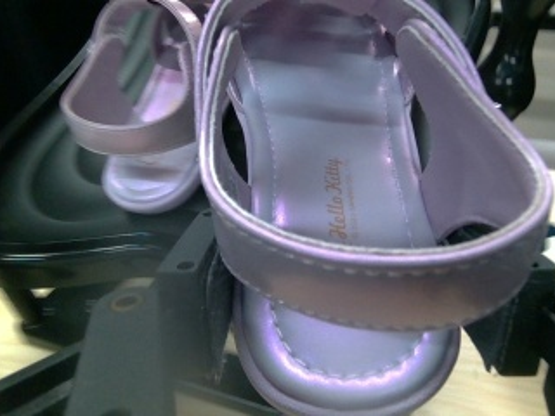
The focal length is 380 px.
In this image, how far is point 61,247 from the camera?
186 mm

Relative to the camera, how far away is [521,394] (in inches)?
8.89

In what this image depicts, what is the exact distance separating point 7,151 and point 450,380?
310mm

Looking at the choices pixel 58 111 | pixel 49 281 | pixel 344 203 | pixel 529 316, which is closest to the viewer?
pixel 529 316

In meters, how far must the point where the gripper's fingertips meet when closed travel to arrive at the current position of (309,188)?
0.016

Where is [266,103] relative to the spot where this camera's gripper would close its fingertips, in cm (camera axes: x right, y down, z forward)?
(-2.1, -4.6, 3.2)

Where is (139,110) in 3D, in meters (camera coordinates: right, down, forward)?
(-0.076, -0.055, 0.216)

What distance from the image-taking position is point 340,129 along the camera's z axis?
13.7 centimetres

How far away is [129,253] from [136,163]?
0.158 feet

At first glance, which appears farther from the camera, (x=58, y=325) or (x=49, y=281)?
(x=58, y=325)

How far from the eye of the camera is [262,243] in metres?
0.058

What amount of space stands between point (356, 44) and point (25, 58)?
1.087 metres

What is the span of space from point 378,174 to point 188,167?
0.355 ft

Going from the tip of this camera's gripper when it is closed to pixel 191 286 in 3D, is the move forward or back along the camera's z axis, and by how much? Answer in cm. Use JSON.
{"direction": "back", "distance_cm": 4.1}

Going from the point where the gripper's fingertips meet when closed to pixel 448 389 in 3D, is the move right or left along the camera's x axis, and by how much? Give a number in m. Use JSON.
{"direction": "right", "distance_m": 0.092}

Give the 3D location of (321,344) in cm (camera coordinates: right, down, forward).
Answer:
(1.0, 3.0, 8.3)

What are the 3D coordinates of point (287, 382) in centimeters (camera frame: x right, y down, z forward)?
(0.2, 3.6, 7.8)

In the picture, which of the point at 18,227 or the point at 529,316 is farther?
the point at 18,227

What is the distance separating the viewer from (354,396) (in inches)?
2.97

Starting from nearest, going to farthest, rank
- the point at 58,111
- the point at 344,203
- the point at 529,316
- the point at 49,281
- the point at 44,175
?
the point at 529,316 < the point at 344,203 < the point at 49,281 < the point at 44,175 < the point at 58,111

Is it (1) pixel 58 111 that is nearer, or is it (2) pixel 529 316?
(2) pixel 529 316

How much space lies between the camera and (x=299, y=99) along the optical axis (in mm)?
144

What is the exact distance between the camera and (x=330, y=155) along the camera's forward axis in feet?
0.421

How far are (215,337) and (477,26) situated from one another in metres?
0.243

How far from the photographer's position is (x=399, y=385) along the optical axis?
7.6cm

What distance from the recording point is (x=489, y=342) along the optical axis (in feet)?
0.245

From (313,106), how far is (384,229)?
0.061 metres
